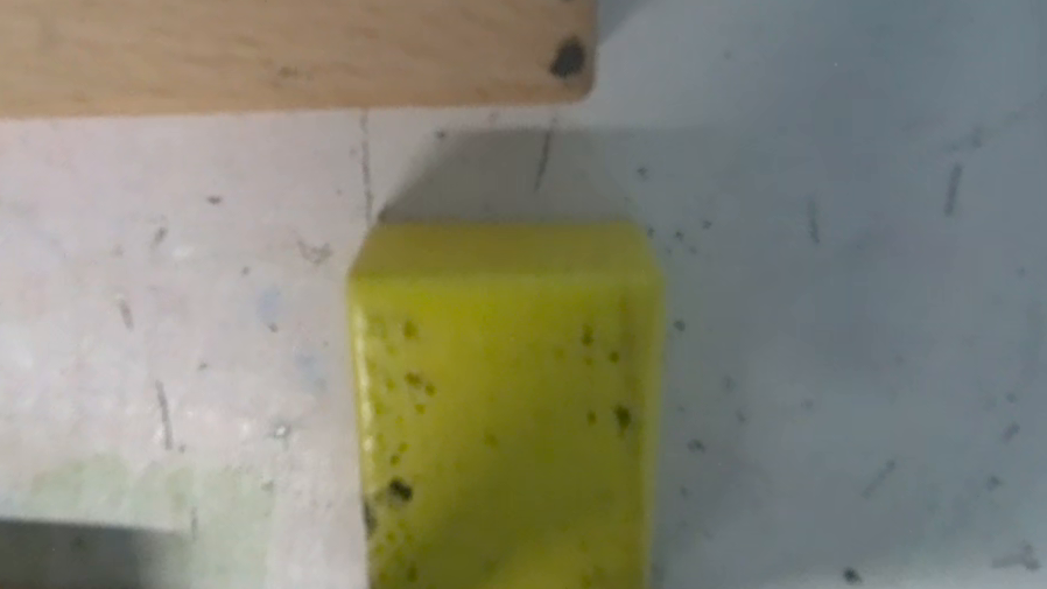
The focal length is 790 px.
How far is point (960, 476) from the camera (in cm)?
9.4
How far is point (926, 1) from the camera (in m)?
0.078
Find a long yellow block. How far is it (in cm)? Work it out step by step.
Position in the image: (506, 322)
Edge pixels: (369, 544), (648, 544)
Apparent size = 648 - 369 = 279 px
True size ≈ 2.8 cm
Depth = focal length × true size / apparent size = 790 × 2.8 / 279 = 7.9 cm
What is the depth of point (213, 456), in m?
0.095
